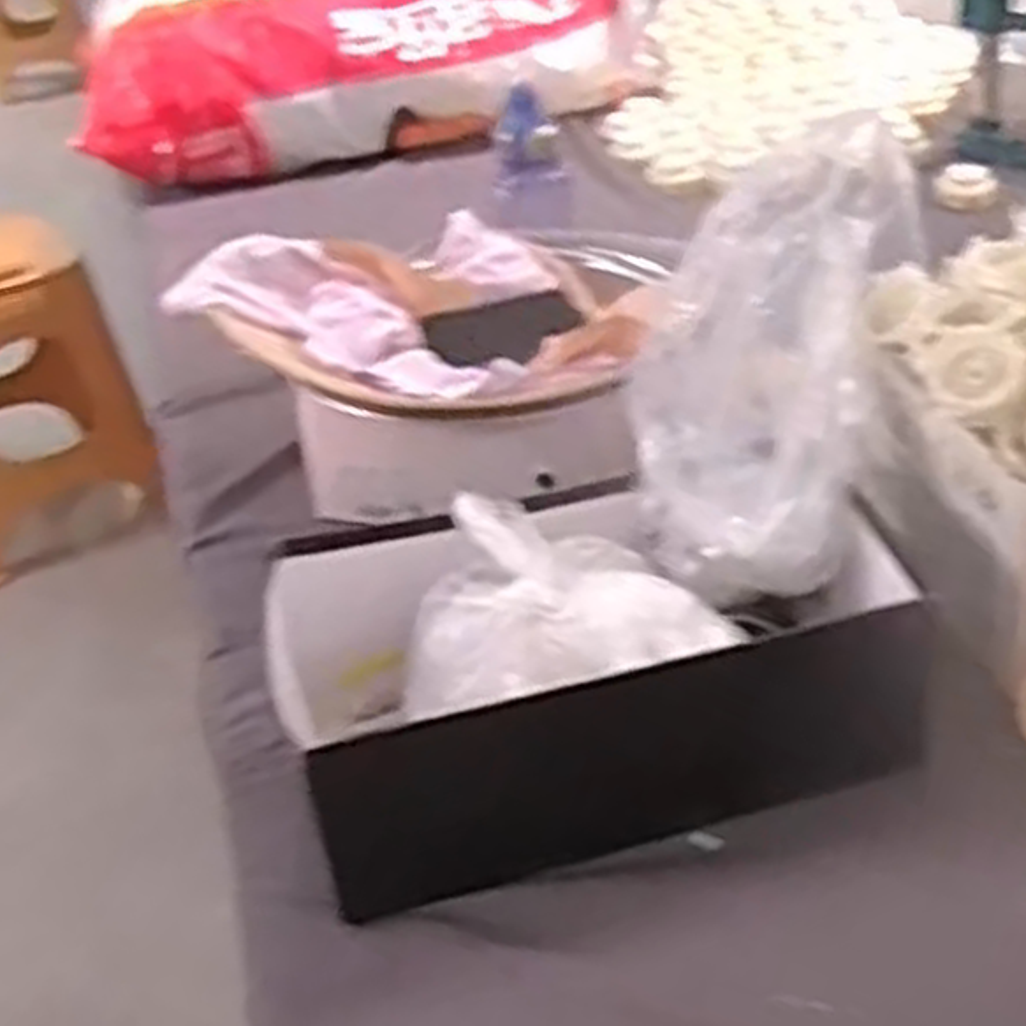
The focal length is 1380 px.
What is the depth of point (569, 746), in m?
0.676
